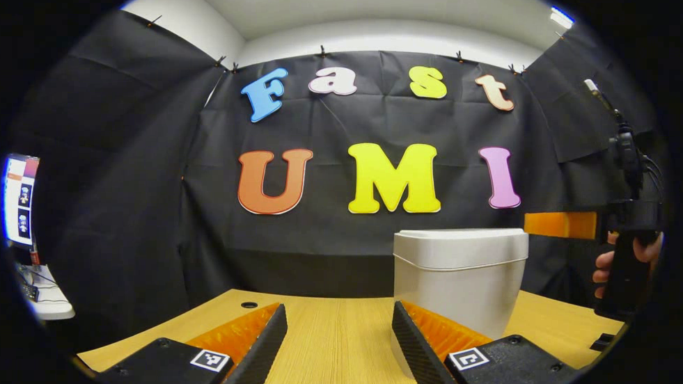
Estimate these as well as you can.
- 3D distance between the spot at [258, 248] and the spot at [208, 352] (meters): 0.73
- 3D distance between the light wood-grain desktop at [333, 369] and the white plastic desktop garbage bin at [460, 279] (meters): 0.28
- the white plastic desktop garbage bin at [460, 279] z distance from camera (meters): 0.21
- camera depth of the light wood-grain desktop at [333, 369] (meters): 0.26
